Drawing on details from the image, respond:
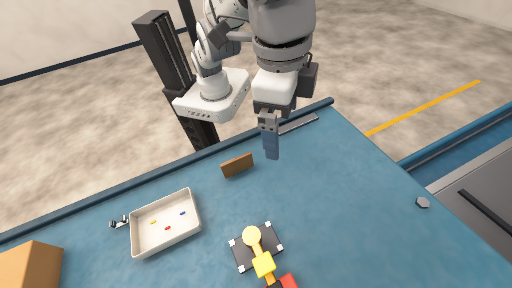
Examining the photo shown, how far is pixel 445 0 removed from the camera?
3296 mm

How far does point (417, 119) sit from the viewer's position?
201.3 cm

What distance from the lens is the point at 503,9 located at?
2787 mm

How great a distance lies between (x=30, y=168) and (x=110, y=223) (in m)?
2.305

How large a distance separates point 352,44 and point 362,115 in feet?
4.934

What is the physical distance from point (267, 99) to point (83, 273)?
0.855 meters

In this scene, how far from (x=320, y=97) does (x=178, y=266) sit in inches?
85.71

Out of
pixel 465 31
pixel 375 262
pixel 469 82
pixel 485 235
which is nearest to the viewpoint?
pixel 375 262

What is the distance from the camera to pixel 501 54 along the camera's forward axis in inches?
98.98

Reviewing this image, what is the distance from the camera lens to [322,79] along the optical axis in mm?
2565

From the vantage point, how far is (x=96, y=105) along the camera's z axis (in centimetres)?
270.8

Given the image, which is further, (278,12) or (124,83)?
(124,83)

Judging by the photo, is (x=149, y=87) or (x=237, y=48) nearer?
(x=237, y=48)

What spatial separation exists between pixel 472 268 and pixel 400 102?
201.7 cm

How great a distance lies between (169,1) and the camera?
12.112ft

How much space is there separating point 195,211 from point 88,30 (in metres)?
4.405

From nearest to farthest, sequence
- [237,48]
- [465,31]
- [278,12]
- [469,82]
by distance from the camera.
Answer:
[278,12] → [237,48] → [469,82] → [465,31]

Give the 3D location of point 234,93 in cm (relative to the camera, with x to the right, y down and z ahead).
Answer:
(-10.4, -24.4, 99.2)

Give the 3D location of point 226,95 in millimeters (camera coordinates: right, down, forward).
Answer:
(-142, -233, 988)

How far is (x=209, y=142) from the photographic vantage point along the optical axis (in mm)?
1367

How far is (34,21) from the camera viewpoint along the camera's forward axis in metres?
3.154

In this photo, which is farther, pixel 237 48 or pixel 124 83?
pixel 124 83

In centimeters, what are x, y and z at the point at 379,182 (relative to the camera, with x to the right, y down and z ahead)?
(45.6, 14.2, 75.7)
